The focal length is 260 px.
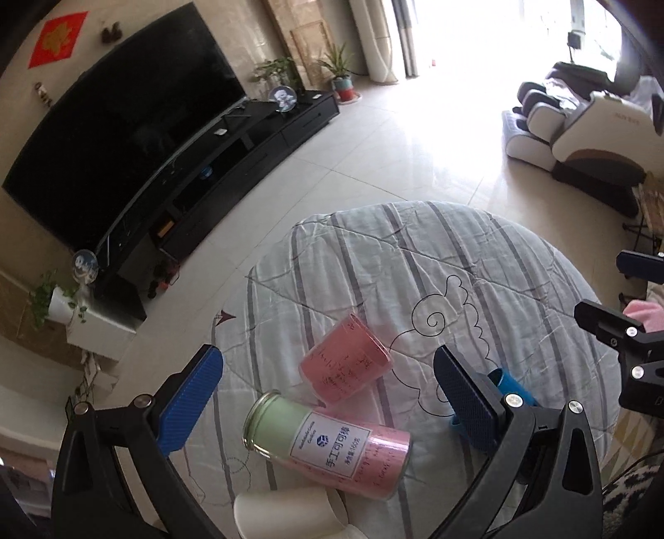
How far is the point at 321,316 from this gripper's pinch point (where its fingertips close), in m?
0.143

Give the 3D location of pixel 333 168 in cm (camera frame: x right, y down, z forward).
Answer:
(4.0, -62.7, 144.5)

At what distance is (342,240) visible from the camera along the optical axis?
0.308 m

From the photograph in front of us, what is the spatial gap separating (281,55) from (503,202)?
6.049 feet

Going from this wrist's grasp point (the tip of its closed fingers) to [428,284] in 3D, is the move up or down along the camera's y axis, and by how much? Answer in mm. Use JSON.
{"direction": "up", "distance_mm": 22}

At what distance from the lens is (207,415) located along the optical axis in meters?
0.249

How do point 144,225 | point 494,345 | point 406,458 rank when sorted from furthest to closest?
1. point 144,225
2. point 494,345
3. point 406,458

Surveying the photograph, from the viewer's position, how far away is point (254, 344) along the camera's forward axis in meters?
0.279

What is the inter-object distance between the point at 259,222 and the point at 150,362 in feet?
3.530

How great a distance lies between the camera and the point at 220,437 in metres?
0.233

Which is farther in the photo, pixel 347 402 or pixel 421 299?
pixel 421 299

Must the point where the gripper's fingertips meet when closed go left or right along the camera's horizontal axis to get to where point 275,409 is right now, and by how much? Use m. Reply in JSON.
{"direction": "left", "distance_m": 0.042}

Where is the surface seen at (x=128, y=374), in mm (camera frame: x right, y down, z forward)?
(-1288, 663, 1188)

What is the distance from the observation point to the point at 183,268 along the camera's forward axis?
4.648ft

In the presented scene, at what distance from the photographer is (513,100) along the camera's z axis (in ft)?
4.612

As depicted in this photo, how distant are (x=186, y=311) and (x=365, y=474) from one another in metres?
1.376

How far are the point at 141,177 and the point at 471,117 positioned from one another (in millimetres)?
2230

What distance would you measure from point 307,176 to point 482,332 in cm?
142.4

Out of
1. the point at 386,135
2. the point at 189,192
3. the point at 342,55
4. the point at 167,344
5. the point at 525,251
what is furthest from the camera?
the point at 342,55

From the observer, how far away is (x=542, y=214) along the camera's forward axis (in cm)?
94.8

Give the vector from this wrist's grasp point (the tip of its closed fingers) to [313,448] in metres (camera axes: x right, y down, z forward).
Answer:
(-0.009, 0.097, 0.029)

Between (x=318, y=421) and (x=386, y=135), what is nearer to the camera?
(x=318, y=421)

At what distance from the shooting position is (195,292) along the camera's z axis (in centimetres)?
130.1

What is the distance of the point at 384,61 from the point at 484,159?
1.383 m

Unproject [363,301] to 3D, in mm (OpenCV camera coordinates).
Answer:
(39, 30, 269)

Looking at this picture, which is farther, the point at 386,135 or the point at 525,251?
the point at 386,135

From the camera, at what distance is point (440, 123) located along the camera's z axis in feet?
4.688
